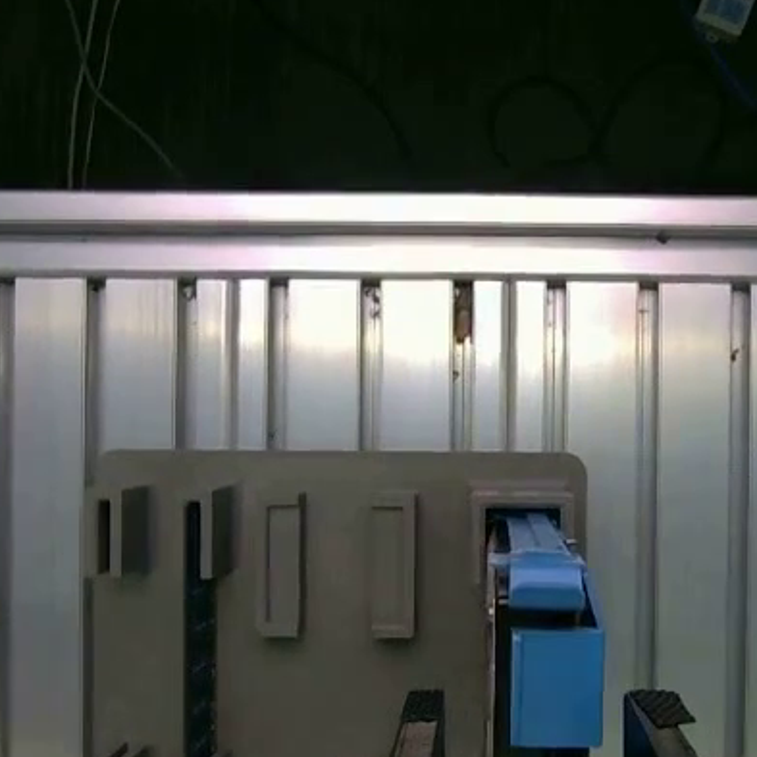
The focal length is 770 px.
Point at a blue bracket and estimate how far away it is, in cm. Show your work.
Pixel: (557, 655)
Opposite edges: (510, 635), (602, 626)
Span in the image = √((602 - 510)² + (635 - 626)²) = 92 px
True span ≈ 2.2 cm
Depth = focal length × true span / span in the image = 770 × 2.2 / 92 = 18.4 cm
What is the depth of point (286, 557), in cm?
31.3
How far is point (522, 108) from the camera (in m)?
1.151
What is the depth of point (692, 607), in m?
0.329
